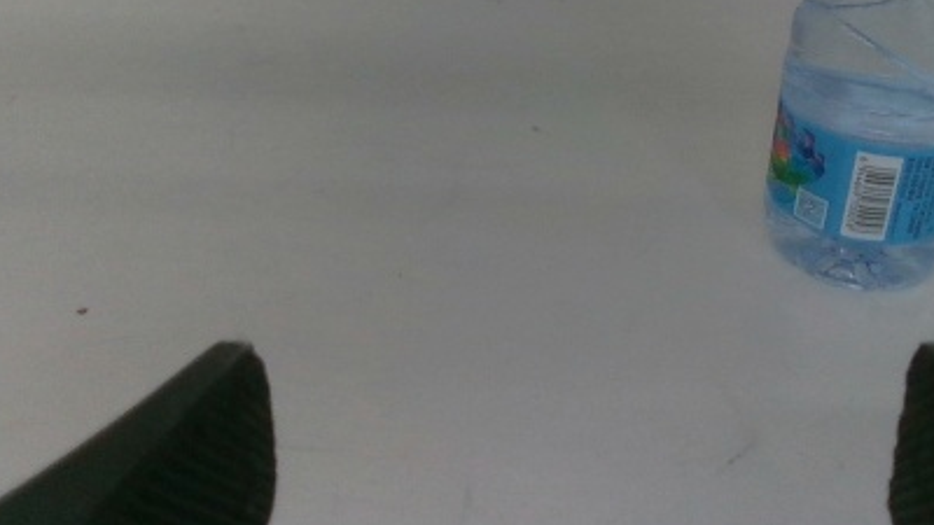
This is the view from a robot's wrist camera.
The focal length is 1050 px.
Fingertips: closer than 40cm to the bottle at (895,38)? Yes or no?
Yes

